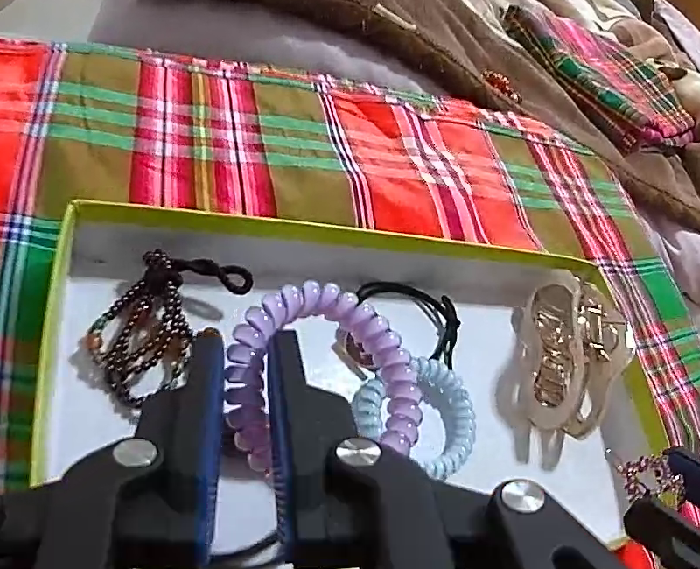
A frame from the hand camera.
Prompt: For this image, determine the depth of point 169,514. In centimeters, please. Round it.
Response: 7 cm

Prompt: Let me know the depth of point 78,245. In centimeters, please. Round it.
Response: 18 cm

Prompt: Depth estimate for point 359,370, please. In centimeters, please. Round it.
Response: 22 cm

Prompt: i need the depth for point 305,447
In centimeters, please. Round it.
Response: 9 cm

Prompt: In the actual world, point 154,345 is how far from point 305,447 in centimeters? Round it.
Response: 11 cm

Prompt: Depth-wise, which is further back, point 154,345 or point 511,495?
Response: point 154,345

